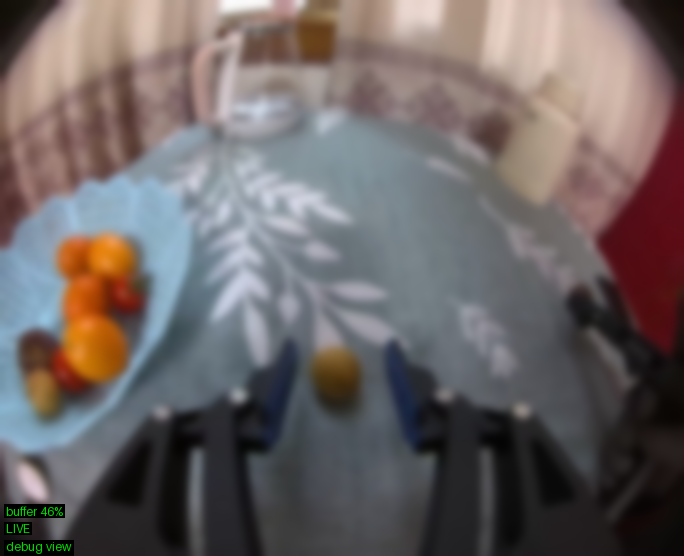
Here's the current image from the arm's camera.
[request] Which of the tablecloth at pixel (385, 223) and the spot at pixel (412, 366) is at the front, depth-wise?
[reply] the spot at pixel (412, 366)
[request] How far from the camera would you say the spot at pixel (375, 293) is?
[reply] 7.1 inches
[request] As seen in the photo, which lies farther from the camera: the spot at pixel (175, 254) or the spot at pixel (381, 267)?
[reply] the spot at pixel (381, 267)
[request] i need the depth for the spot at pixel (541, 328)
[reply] 7.1 inches
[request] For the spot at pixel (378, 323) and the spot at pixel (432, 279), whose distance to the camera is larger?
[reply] the spot at pixel (432, 279)
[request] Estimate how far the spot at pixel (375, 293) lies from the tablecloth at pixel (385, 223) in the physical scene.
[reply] 3.3 inches
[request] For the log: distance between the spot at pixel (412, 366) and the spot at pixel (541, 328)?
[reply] 6.8 inches
